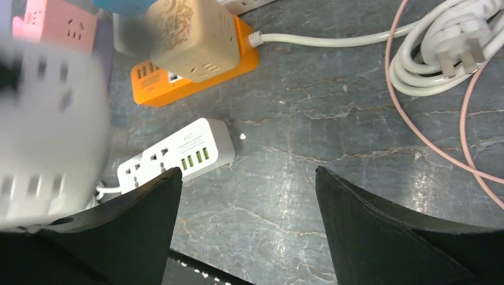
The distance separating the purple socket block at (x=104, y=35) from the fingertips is 0.349 meters.
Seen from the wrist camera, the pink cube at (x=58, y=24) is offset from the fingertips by 0.237 meters to the left.
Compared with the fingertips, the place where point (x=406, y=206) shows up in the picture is lower.
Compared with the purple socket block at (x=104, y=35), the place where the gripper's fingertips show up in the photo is lower.
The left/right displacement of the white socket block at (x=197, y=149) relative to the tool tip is 0.054 meters to the left.
